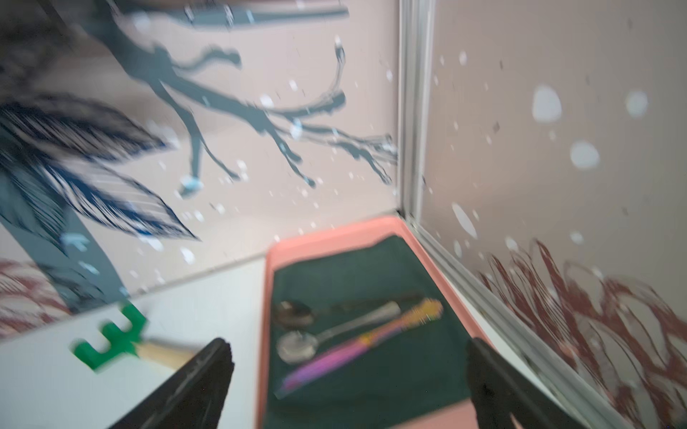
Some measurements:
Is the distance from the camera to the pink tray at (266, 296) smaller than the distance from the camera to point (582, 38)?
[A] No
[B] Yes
A
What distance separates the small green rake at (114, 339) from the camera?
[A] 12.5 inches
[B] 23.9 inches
A
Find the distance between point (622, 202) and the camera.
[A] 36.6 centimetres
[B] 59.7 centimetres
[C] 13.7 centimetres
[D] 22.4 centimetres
D
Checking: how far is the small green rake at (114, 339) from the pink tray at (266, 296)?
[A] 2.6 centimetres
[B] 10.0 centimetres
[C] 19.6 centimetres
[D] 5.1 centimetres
C
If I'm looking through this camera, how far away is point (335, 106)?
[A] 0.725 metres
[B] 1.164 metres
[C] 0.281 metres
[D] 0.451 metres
D
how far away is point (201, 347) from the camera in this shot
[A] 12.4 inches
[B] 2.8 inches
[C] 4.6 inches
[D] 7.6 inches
A
